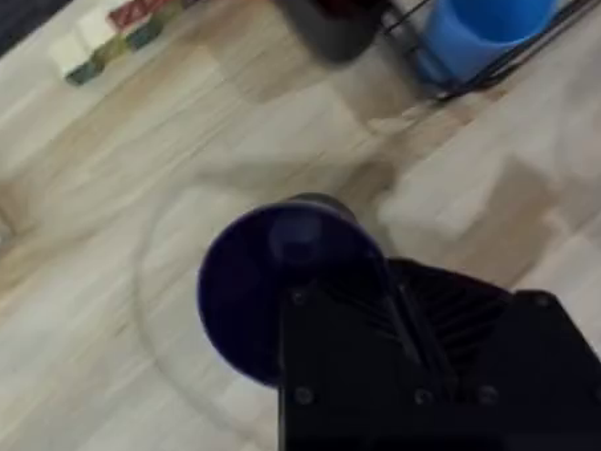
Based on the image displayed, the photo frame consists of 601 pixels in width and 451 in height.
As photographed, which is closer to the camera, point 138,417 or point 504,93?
point 138,417

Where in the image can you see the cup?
(238, 289)

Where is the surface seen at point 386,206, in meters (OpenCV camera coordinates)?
(0.077, -0.017, 0.441)

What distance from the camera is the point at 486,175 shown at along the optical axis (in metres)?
0.448

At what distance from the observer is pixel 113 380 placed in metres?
0.417

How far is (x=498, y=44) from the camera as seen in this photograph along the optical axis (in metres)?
0.331

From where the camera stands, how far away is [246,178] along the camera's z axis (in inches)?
17.16

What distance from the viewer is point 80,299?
1.380 feet

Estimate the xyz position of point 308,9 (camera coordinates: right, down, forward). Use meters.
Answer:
(0.005, -0.151, 0.343)

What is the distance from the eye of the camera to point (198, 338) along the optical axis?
42.4 cm

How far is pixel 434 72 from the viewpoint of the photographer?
0.419m

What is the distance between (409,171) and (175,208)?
0.701 ft

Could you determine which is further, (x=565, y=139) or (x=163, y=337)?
(x=565, y=139)

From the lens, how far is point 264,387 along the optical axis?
1.393 feet

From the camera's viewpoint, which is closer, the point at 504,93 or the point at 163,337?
the point at 163,337

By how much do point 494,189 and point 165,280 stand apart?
12.10 inches

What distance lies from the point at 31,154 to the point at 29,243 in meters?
0.081

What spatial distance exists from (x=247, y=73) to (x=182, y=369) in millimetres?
273
